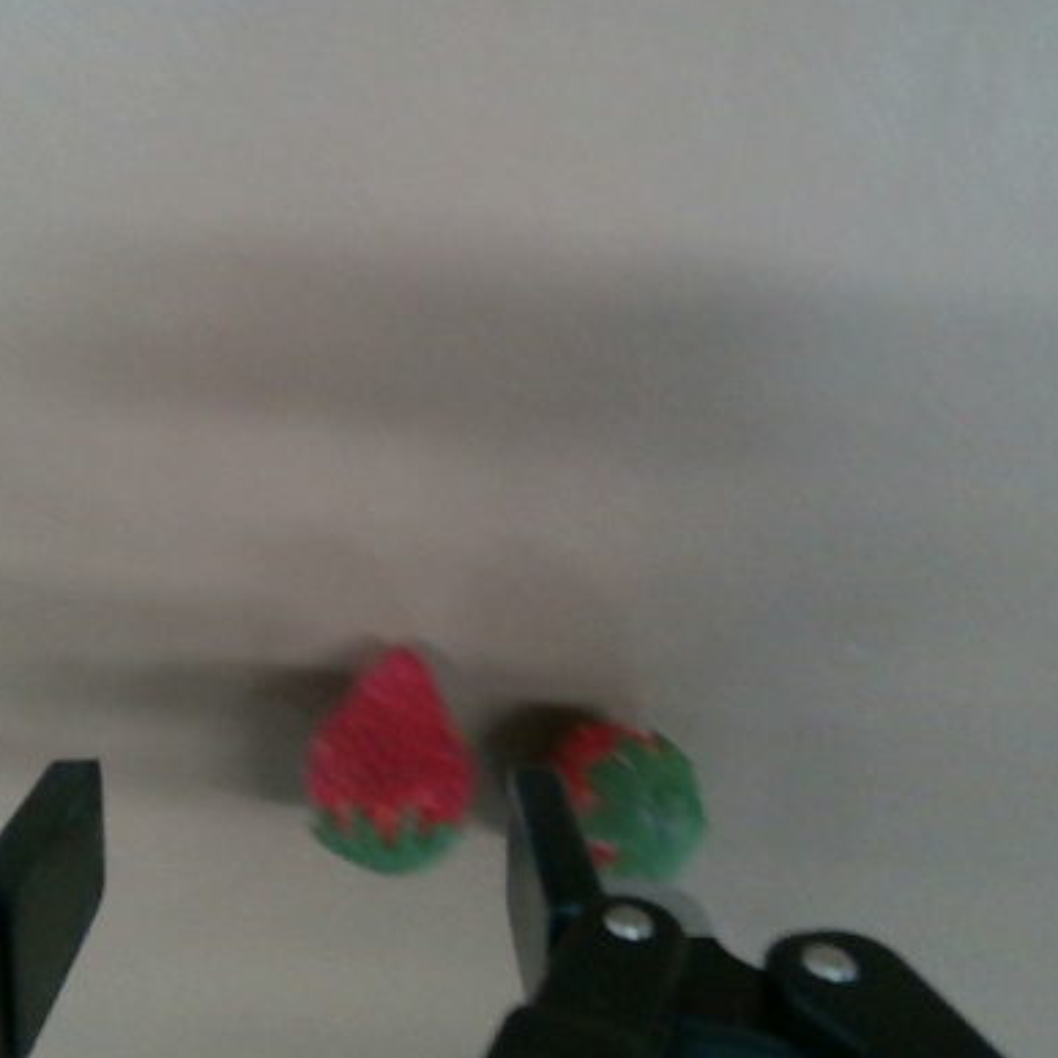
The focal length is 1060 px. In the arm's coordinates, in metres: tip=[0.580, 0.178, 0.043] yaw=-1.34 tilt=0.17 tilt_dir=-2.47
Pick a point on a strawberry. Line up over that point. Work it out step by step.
Strawberry: at (389, 764)
Going straight down, the gripper lands at: (307, 666)
Offset right in the picture: about 0.014 m
Offset up in the picture: about -0.010 m
Picture right, in the arm's axes = (cos(yaw), sin(yaw)) = (cos(-1.34), sin(-1.34)) = (0.229, -0.973)
Picture up, in the arm's axes = (-sin(yaw), cos(yaw)) = (0.973, 0.229)
Move = offset right * picture right + offset up * picture up = 0.014 * (0.229, -0.973) + (-0.010) * (0.973, 0.229) = (-0.007, -0.016) m
Target = tip + move = (0.580, 0.178) + (-0.007, -0.016) = (0.573, 0.162) m
Distance to move = sqrt((-0.007)^2 + (-0.016)^2) = 0.017 m
Already lined up (within 0.02 m)? 0.017 < 0.02, so yes
